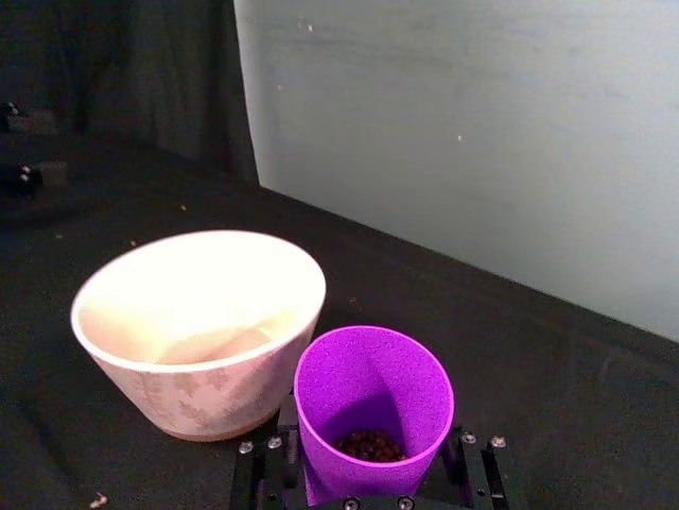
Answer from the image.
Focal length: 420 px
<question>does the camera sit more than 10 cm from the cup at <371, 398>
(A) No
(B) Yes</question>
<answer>(B) Yes</answer>
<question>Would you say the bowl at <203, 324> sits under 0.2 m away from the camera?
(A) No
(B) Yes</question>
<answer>(A) No</answer>
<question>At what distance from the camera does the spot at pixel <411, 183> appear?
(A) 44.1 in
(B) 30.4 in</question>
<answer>(B) 30.4 in</answer>
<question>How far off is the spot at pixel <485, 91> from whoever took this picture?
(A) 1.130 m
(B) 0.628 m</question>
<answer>(B) 0.628 m</answer>
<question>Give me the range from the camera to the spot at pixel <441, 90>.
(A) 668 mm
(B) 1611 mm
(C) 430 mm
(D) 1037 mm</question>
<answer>(A) 668 mm</answer>
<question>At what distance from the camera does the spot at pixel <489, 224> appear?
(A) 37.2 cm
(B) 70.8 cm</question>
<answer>(B) 70.8 cm</answer>
